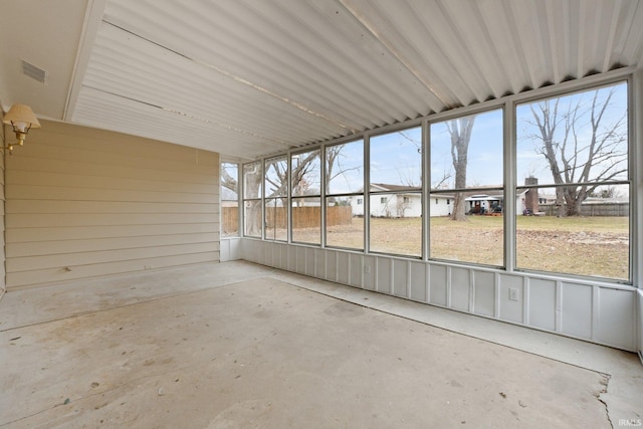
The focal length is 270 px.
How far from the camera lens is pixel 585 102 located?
3125 millimetres

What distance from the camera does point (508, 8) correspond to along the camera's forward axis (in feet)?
6.87

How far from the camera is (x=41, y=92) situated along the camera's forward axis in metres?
3.67

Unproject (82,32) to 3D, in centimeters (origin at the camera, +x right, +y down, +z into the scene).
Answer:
(-211, -161, 235)

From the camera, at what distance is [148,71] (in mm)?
3072

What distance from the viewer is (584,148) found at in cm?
311

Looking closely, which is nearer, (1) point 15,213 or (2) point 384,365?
(2) point 384,365

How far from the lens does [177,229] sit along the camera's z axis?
6.71m

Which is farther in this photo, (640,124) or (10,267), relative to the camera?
(10,267)

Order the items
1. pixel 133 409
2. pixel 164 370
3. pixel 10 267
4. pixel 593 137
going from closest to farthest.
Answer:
pixel 133 409 → pixel 164 370 → pixel 593 137 → pixel 10 267

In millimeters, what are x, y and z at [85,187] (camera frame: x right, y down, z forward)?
(-4798, -552, 5422)

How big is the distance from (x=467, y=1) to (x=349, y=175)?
3.58 m

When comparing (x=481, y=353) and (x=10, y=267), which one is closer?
(x=481, y=353)

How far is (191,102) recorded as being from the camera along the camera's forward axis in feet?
13.0

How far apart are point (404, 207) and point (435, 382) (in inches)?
113

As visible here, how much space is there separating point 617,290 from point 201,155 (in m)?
8.02

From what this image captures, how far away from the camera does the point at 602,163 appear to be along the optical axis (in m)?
3.02

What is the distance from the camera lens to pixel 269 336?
315 cm

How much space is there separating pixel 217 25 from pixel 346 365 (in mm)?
3296

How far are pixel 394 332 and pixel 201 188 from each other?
6010 millimetres

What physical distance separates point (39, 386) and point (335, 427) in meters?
2.50

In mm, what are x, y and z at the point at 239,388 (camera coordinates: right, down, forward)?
(-688, 1460, 2236)

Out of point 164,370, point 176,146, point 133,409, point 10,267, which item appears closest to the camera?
point 133,409
